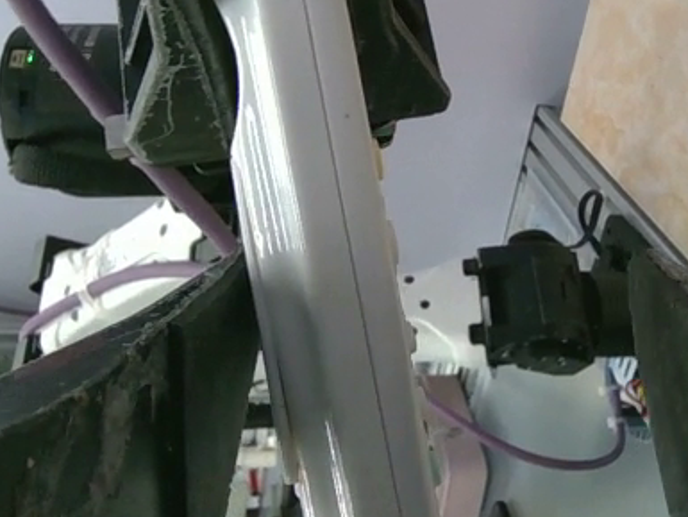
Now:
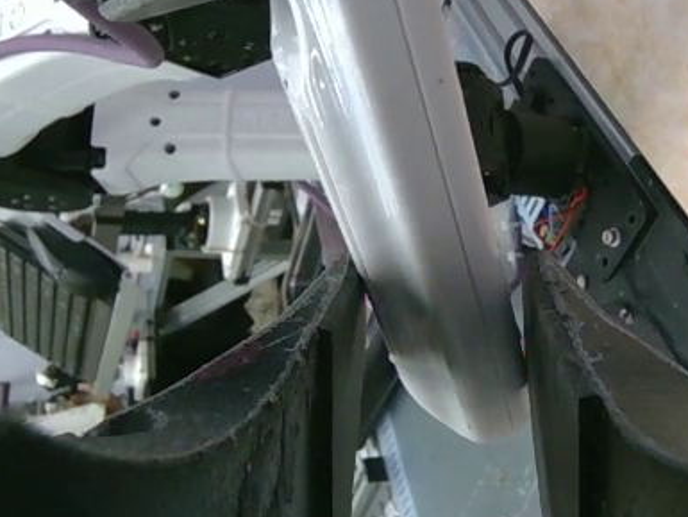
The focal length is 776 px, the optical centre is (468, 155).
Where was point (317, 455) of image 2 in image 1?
on the gripper
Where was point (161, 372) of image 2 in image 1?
out of view
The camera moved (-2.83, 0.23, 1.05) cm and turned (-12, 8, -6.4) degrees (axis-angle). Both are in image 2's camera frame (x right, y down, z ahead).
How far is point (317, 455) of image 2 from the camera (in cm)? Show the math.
Same point in image 1: it moves with the camera, so can't triangulate
Depth ~ 8.8 cm
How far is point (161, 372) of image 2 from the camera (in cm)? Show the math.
Same point in image 1: out of view, so can't triangulate
Depth ~ 304.7 cm
